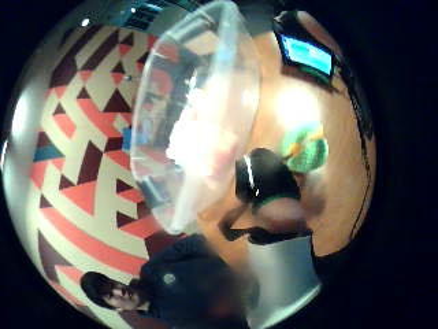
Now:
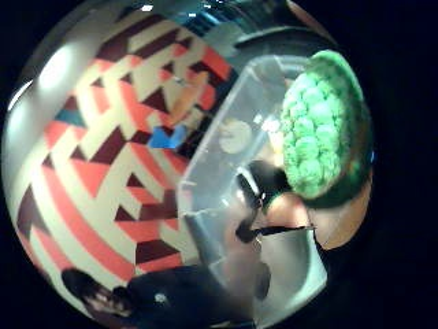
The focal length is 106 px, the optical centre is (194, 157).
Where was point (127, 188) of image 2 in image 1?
[118, 194]
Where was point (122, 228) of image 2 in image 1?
[126, 231]
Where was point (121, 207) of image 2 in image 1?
[119, 213]
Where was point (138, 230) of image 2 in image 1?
[141, 227]
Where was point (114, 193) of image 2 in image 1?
[108, 204]
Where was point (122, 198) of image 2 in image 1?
[117, 204]
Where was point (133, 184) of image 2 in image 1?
[122, 189]
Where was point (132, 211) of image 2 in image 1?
[129, 213]
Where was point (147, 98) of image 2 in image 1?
[107, 105]
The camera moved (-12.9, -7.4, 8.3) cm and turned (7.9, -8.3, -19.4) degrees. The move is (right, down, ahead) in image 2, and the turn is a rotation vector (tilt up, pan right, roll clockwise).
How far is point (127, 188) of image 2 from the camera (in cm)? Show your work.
Match in image 1: (118, 194)
Lens distortion: too large to triangulate
Estimated depth: about 126.9 cm
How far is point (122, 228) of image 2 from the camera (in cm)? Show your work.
Match in image 1: (126, 231)
Lens distortion: too large to triangulate
Estimated depth: about 88.9 cm
